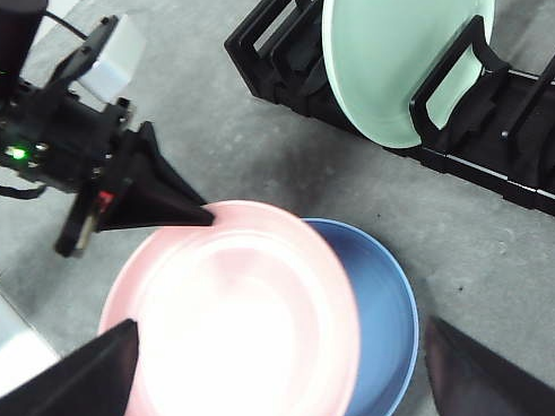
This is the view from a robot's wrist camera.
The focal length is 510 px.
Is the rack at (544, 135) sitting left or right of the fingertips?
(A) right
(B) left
(A) right
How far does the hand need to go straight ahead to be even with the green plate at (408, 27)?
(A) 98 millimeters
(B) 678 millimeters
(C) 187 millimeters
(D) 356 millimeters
(D) 356 millimeters
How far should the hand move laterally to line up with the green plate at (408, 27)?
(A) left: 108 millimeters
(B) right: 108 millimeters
(B) right: 108 millimeters
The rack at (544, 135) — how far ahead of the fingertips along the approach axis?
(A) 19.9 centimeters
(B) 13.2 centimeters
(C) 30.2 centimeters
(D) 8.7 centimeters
(C) 30.2 centimeters
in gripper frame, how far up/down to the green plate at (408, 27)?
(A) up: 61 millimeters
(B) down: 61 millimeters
(A) up: 61 millimeters
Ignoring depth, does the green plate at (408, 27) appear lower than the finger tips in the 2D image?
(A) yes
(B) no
(B) no
